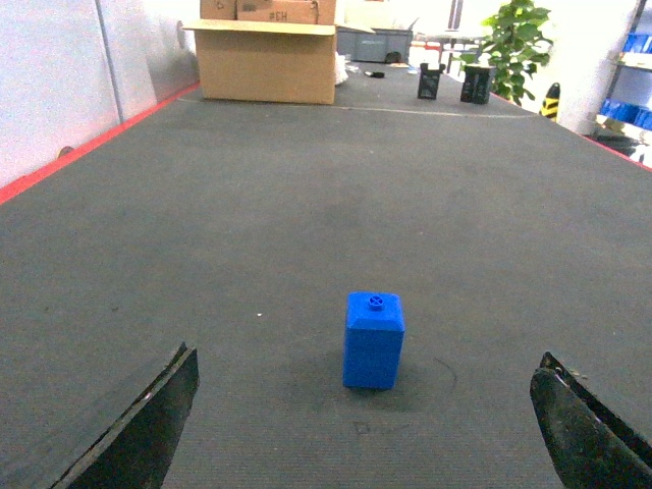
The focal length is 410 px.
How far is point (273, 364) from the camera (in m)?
0.37
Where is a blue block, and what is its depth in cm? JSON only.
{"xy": [374, 333], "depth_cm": 31.6}
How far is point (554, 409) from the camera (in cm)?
9.3
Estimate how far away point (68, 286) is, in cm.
45.8
